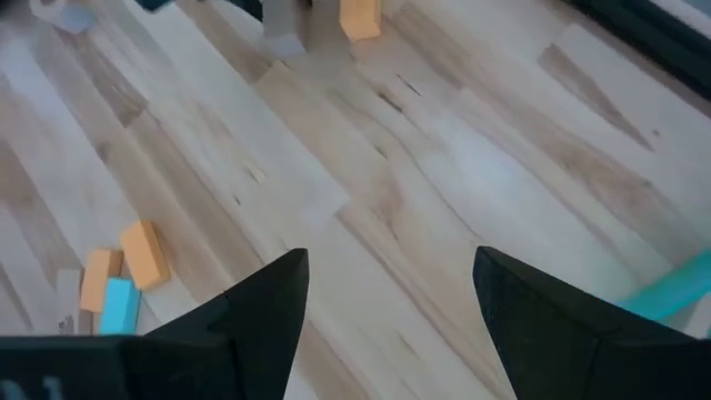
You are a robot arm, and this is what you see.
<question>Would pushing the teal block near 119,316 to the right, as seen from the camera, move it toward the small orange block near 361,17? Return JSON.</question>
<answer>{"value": "yes"}</answer>
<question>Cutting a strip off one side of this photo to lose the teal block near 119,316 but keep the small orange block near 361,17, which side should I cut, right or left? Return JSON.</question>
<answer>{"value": "left"}</answer>
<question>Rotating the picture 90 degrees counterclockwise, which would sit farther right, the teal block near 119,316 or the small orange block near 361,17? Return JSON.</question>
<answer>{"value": "the teal block"}</answer>
